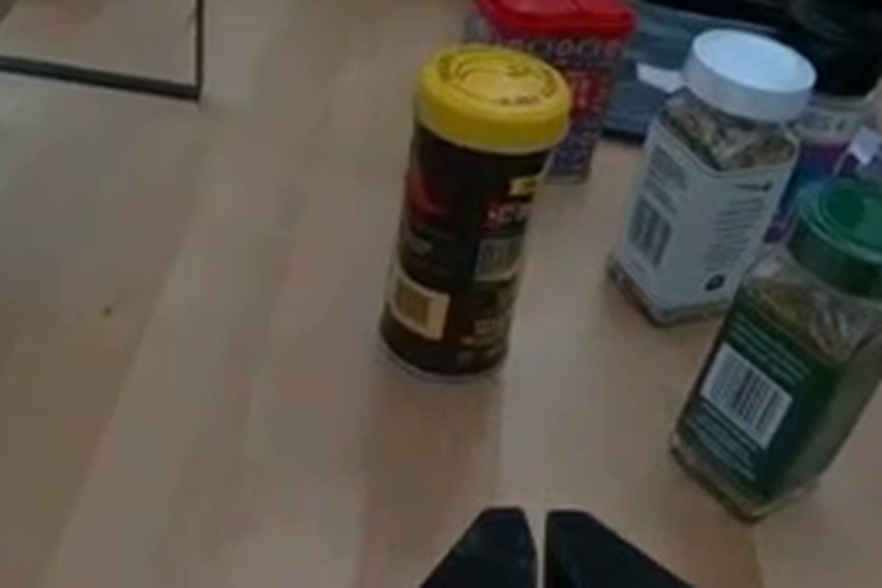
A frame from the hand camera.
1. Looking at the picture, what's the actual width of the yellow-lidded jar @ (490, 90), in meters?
Maybe 0.040 meters.
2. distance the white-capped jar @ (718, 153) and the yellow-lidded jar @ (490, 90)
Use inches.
It's about 4.0 inches.
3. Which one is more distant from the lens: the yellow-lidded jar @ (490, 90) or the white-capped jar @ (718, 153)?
The white-capped jar lies farther out.
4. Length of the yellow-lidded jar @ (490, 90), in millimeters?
114 millimeters.
